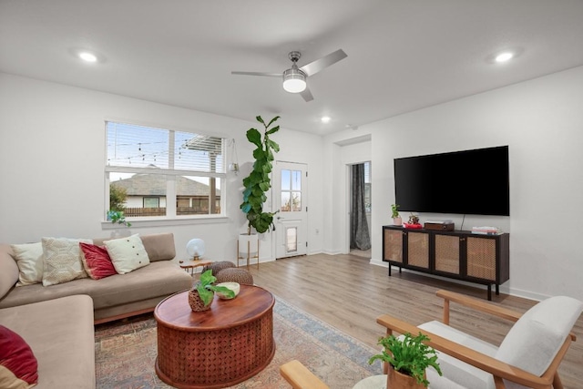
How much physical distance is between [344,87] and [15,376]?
3.90m

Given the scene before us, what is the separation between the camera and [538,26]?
7.83ft

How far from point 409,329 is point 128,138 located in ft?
14.6

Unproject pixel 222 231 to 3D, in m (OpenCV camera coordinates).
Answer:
(-1.25, 0.68, 4.93)

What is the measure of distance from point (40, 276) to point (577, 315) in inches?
160

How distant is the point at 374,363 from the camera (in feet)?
6.83

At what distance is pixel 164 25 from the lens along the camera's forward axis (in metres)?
2.41

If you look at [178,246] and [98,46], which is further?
[178,246]

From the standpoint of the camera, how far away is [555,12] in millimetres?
2205

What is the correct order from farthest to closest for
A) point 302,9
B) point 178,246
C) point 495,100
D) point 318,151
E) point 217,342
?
point 318,151 > point 178,246 > point 495,100 > point 302,9 > point 217,342

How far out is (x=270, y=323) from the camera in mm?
2156

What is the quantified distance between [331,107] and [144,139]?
3.06 metres

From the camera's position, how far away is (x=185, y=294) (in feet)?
7.87

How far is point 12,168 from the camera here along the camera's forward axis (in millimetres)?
3312

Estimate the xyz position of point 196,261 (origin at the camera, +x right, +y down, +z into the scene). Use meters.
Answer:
(-1.42, 1.00, 4.04)

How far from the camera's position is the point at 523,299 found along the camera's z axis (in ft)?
11.2

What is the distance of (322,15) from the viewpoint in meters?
2.25

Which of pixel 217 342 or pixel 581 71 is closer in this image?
pixel 217 342

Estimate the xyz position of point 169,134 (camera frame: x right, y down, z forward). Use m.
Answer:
(-2.04, -1.01, 4.53)

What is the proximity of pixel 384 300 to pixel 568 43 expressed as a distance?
10.8ft

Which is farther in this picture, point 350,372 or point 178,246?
point 178,246

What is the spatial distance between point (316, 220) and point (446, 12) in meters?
4.71

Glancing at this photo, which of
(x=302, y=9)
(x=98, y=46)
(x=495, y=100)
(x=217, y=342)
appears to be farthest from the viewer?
(x=495, y=100)
